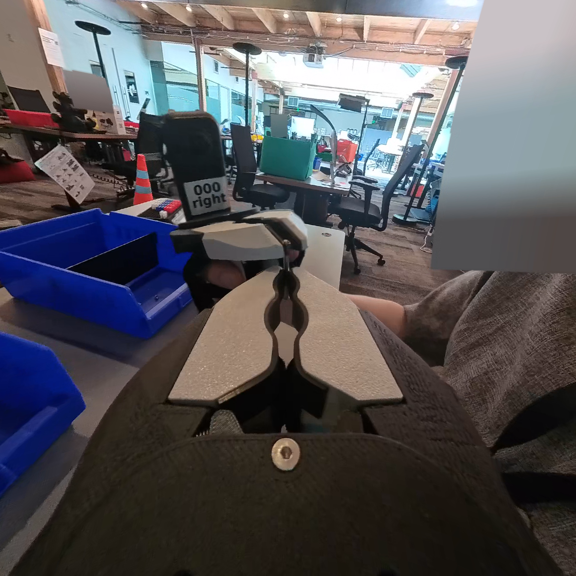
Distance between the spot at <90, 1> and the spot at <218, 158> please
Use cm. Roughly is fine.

847 cm

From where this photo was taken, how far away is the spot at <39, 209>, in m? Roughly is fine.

2.56 m

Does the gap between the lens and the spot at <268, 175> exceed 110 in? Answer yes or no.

No

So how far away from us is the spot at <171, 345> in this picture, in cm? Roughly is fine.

8 cm

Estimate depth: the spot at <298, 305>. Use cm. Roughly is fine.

10 cm

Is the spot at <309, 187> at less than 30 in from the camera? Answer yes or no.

No

